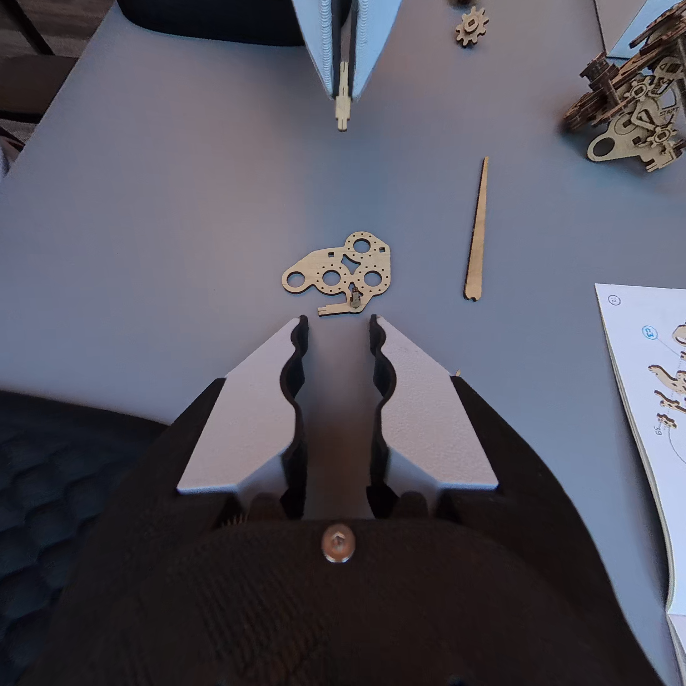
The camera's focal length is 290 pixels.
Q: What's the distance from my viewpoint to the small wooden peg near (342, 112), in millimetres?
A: 103 millimetres.
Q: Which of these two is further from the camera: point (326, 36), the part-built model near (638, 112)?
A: The part-built model near (638, 112).
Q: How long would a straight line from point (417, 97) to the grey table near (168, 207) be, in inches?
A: 7 inches.
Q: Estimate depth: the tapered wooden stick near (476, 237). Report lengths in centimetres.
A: 17 centimetres.
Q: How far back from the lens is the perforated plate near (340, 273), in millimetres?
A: 163 millimetres.
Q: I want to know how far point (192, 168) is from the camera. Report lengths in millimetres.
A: 187 millimetres.
